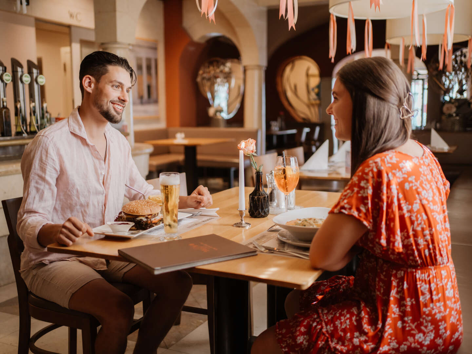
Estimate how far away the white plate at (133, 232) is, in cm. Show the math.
Edge pixels: (92, 231), (191, 215)
True size ≈ 32.9 cm
Size in the image = √((191 − 92)² + (231 − 215)²) = 100 px
Focal length ≈ 450 px
Distance from the camera = focal length × true size ÷ size in the image = 450 × 32.9 ÷ 100 = 148.1 cm
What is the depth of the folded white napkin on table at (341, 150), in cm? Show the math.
Edge pixels: (350, 141), (330, 162)
True size ≈ 26.8 cm
Size in the image = √((350 − 330)² + (162 − 141)²) = 29 px
Distance from the camera = focal length × true size ÷ size in the image = 450 × 26.8 ÷ 29 = 415.9 cm
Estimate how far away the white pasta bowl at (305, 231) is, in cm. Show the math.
Edge pixels: (273, 218), (325, 218)
True size ≈ 18.1 cm
Size in the image = 325 − 273 = 52 px
Distance from the camera = focal length × true size ÷ size in the image = 450 × 18.1 ÷ 52 = 156.6 cm
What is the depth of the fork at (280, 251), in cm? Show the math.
Edge pixels: (253, 244), (308, 258)
True size ≈ 17.0 cm
Size in the image = √((308 − 253)² + (258 − 244)²) = 57 px
Distance from the camera = focal length × true size ÷ size in the image = 450 × 17.0 ÷ 57 = 134.2 cm
